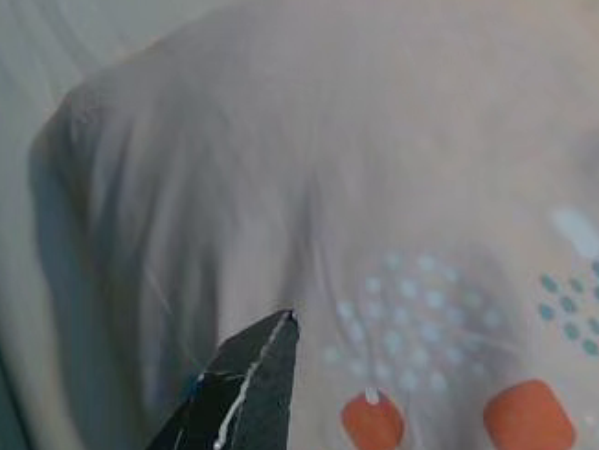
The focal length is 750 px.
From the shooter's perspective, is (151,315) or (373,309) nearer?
(373,309)

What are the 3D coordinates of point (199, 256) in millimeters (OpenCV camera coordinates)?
(-43, 13, 334)

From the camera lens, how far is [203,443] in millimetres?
84

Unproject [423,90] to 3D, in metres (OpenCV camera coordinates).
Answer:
(0.056, -0.060, 0.330)

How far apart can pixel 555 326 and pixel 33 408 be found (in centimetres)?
26.7

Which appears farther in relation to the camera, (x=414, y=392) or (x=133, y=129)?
(x=133, y=129)

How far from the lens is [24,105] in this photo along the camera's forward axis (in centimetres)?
51.1

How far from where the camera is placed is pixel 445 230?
0.924ft

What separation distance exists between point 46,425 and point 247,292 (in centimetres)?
15.3

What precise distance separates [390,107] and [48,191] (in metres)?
0.239

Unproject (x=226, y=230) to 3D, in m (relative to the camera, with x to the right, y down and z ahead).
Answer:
(-0.030, 0.002, 0.327)

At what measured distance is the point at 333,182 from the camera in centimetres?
30.6

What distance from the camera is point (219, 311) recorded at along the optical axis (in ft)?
1.021

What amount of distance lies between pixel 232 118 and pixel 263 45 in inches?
1.84

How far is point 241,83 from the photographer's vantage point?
368 millimetres

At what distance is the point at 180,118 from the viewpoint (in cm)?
38.2

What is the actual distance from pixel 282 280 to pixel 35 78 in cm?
31.0

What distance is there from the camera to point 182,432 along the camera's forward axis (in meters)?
0.086

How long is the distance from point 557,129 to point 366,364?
0.447ft

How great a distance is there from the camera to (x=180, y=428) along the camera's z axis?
0.284ft
